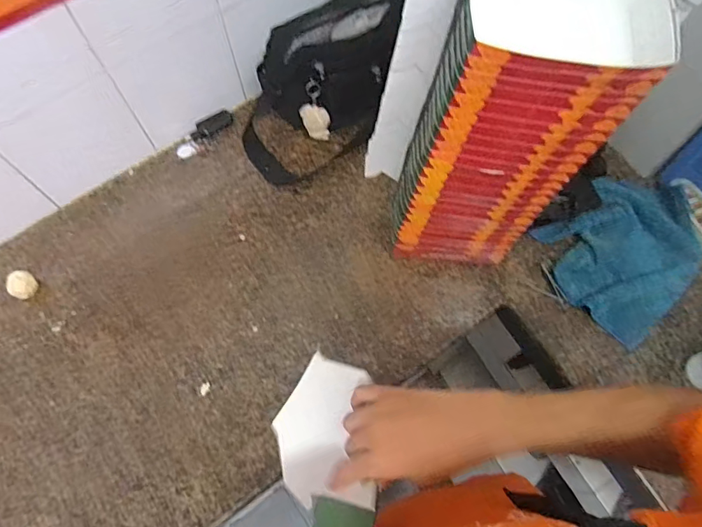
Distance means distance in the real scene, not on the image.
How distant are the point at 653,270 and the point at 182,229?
2.587ft

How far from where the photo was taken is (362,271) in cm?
80.2

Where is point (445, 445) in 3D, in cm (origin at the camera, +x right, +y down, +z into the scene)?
(8.0, 15.5, 40.4)

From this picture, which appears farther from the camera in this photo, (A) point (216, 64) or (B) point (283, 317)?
(A) point (216, 64)

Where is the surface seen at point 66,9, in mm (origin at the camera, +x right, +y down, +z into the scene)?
(-376, -335, 632)

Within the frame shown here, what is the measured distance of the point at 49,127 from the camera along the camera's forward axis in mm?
754

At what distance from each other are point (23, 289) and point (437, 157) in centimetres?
68.4

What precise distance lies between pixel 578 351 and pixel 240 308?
537 mm

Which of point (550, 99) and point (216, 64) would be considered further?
point (216, 64)

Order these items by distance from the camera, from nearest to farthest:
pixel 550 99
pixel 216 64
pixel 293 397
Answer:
pixel 550 99
pixel 293 397
pixel 216 64

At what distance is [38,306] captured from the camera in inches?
30.99

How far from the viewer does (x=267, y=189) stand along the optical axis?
0.871 m

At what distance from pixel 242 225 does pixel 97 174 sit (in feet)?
0.943

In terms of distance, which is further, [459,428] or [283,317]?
[283,317]

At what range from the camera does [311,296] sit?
784 millimetres

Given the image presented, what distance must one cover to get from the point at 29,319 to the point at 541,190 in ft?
2.659

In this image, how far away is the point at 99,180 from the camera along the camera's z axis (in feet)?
2.863

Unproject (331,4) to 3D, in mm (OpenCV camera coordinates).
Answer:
(-32, -426, 795)

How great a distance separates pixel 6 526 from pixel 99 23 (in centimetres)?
72.2

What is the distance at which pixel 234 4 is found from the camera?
778 millimetres

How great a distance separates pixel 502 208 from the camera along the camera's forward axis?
0.642 meters

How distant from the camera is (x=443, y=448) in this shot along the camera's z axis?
403 mm

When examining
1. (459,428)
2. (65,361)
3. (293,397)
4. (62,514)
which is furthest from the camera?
(65,361)
